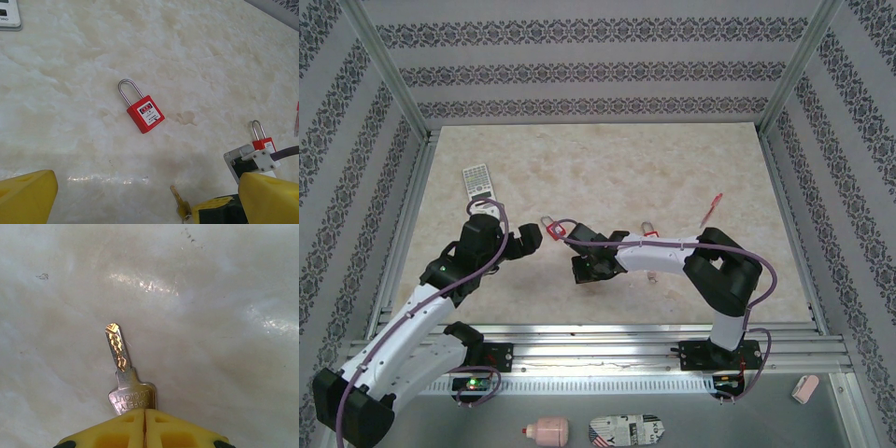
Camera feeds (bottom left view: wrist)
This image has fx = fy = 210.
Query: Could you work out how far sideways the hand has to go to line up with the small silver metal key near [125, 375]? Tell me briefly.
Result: Best guess: 1 cm left.
